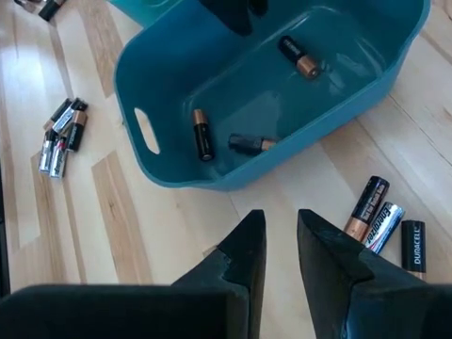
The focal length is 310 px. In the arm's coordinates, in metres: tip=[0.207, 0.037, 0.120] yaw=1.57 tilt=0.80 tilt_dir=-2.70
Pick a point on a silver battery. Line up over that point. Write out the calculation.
Silver battery: pixel (387, 220)
Going straight down, the gripper lands at: (338, 254)
Error right in the picture ≈ 0.036 m
Error up in the picture ≈ 0.020 m
Picture right, in the arm's axes = (cos(yaw), sin(yaw)) = (cos(1.57), sin(1.57)) = (0.001, 1.000)
Picture up, in the arm's axes = (-sin(yaw), cos(yaw)) = (-1.000, 0.001)
Move = error right × picture right + error up × picture up = 0.036 × (0.001, 1.000) + 0.020 × (-1.000, 0.001) = (-0.020, 0.036) m
Target = tip + move = (0.207, 0.037) + (-0.020, 0.036) = (0.187, 0.073) m
Length of the move = √((-0.020)² + 0.036²) = 0.041 m
Lined up before moving (within 0.02 m)? 0.041 ≥ 0.02, so no
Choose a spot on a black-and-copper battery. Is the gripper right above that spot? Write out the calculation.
Black-and-copper battery: pixel (307, 66)
Going straight down, the gripper lands at: (338, 254)
Error right in the picture ≈ -0.008 m
Error up in the picture ≈ 0.154 m
Picture right, in the arm's axes = (cos(yaw), sin(yaw)) = (cos(1.57), sin(1.57)) = (0.001, 1.000)
Picture up, in the arm's axes = (-sin(yaw), cos(yaw)) = (-1.000, 0.001)
Move = error right × picture right + error up × picture up = -0.008 × (0.001, 1.000) + 0.154 × (-1.000, 0.001) = (-0.154, -0.008) m
Target = tip + move = (0.207, 0.037) + (-0.154, -0.008) = (0.053, 0.029) m
Length of the move = √((-0.154)² + (-0.008)²) = 0.154 m
Lined up (within 0.02 m)? 0.154 ≥ 0.02, so no
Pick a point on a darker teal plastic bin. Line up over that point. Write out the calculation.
Darker teal plastic bin: pixel (190, 67)
Going straight down, the gripper lands at: (338, 254)
Error right in the picture ≈ -0.114 m
Error up in the picture ≈ 0.172 m
Picture right, in the arm's axes = (cos(yaw), sin(yaw)) = (cos(1.57), sin(1.57)) = (0.001, 1.000)
Picture up, in the arm's axes = (-sin(yaw), cos(yaw)) = (-1.000, 0.001)
Move = error right × picture right + error up × picture up = -0.114 × (0.001, 1.000) + 0.172 × (-1.000, 0.001) = (-0.172, -0.114) m
Target = tip + move = (0.207, 0.037) + (-0.172, -0.114) = (0.035, -0.077) m
Length of the move = √((-0.172)² + (-0.114)²) = 0.206 m
Lined up before moving (within 0.02 m)? 0.206 ≥ 0.02, so no
